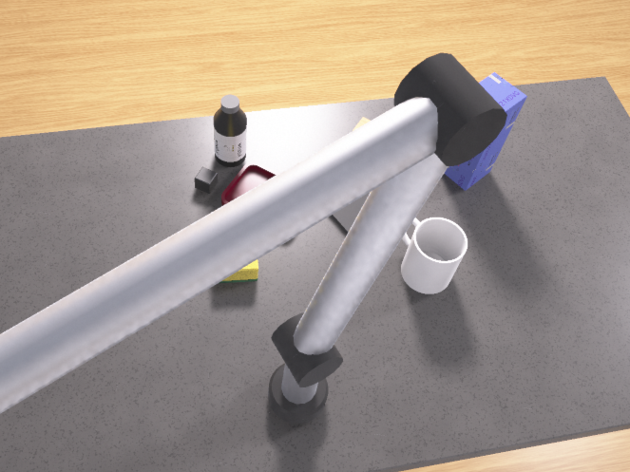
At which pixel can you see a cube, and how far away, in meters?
(205, 179), 1.167 meters

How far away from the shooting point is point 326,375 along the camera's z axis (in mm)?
879

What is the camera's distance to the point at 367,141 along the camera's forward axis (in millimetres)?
549

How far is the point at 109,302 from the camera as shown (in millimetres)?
494

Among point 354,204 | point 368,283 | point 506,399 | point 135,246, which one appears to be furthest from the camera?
point 354,204

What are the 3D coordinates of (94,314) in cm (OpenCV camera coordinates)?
(-15.6, 5.6, 49.1)

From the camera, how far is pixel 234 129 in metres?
1.145

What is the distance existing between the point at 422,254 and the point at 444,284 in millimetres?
87

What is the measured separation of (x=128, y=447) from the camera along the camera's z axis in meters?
0.944

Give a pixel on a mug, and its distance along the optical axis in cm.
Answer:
[437, 246], 114.3 cm

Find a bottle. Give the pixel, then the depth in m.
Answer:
(230, 132), 1.147 m

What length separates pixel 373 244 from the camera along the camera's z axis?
2.244 ft

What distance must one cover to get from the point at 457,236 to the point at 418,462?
34.1cm

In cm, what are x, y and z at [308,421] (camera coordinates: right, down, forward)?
(-0.9, 25.9, 98.2)

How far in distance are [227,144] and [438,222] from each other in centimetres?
37.1

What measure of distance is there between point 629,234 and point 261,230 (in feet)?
2.985

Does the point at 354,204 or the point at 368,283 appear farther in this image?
the point at 354,204

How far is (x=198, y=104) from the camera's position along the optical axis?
2.504 meters

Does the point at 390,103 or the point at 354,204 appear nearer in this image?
the point at 354,204

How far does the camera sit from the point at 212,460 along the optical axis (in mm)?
947
